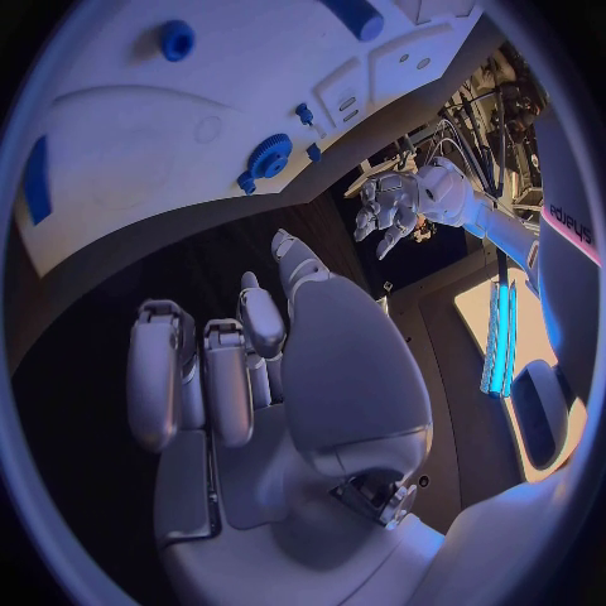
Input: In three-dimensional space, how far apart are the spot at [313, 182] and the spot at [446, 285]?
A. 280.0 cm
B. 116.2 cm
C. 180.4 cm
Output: A.
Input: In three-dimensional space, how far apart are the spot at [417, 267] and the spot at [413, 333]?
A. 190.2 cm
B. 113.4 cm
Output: B.
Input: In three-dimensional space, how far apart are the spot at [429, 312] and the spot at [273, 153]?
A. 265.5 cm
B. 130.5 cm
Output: A.
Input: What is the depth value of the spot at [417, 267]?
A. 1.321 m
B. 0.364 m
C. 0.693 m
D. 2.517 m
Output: D.
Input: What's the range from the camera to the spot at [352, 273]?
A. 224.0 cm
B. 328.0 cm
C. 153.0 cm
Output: A.
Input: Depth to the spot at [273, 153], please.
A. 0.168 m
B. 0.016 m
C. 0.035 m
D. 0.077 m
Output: A.
